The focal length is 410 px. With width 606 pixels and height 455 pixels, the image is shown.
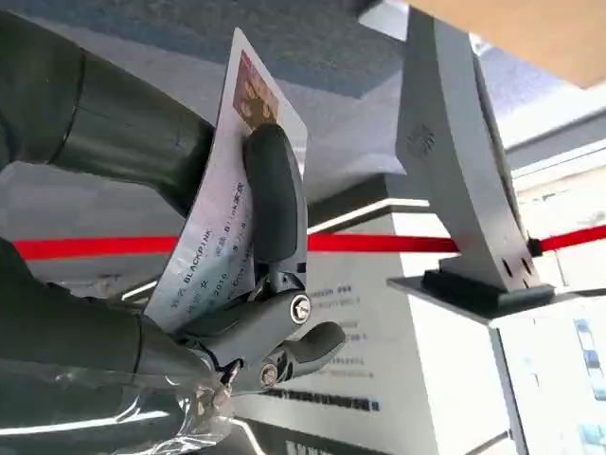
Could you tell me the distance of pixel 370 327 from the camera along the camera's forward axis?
331.2 centimetres

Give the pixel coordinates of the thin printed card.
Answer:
[222,228]

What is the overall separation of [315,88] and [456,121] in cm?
79.2

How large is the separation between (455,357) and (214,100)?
102.89 inches

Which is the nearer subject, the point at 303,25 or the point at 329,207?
the point at 303,25

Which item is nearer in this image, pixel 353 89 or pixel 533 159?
pixel 353 89

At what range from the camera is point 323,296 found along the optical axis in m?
3.725

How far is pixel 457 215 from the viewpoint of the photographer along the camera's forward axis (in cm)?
116.7

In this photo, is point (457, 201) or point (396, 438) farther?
point (396, 438)

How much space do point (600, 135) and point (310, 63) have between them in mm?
2275

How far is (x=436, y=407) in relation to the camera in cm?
294.4

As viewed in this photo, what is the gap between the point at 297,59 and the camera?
5.263 ft

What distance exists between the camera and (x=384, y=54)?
166.6 cm

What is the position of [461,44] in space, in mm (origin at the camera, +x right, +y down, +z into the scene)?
(502, -585, 1348)

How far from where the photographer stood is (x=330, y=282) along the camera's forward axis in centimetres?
365.6

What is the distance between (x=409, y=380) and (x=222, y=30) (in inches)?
103.88

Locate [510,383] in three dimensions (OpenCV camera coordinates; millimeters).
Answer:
(1689, 1275, 3466)

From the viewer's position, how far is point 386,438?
125.03 inches
